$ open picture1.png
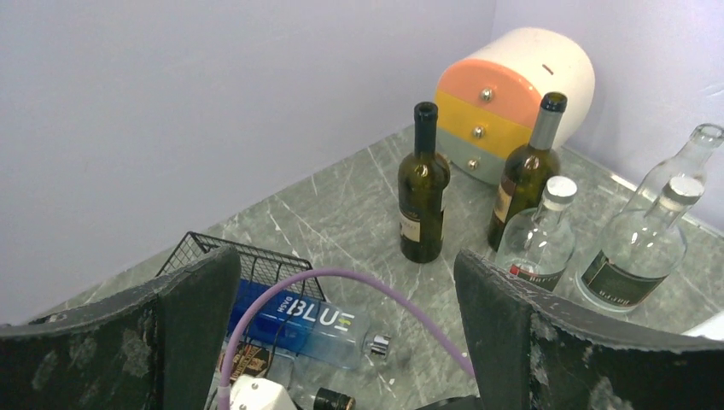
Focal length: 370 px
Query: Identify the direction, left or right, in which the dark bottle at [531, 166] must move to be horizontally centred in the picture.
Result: Left.
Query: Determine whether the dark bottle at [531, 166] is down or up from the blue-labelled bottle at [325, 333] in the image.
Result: Up.
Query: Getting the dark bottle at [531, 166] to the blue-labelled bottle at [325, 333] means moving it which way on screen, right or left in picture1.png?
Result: Left.
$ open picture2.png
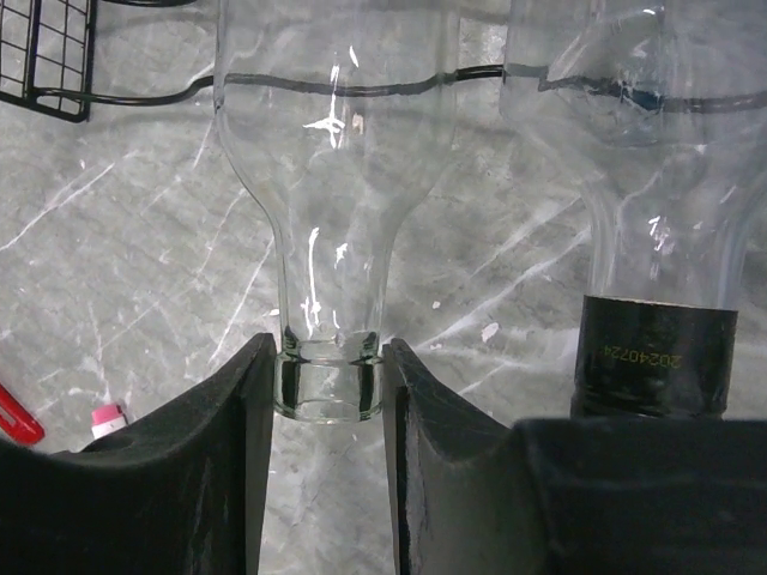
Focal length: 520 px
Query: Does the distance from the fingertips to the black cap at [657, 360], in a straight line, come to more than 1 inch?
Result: Yes.
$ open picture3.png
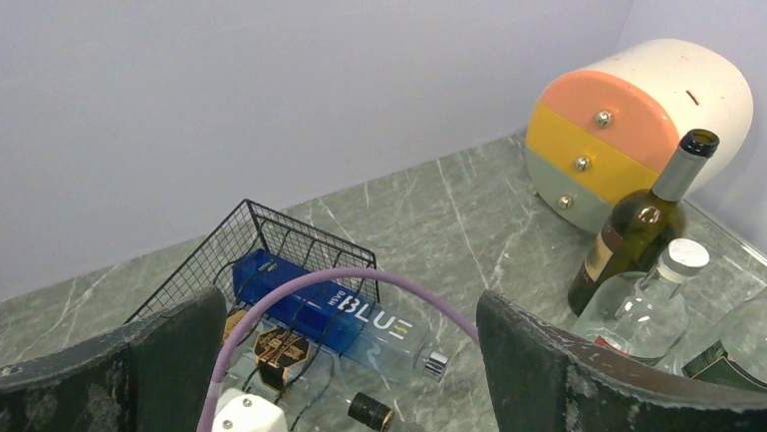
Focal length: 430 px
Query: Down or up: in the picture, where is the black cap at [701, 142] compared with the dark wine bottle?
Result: Up.
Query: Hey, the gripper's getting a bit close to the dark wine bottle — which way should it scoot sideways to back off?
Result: Left.
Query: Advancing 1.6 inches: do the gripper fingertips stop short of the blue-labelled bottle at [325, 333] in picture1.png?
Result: Yes.
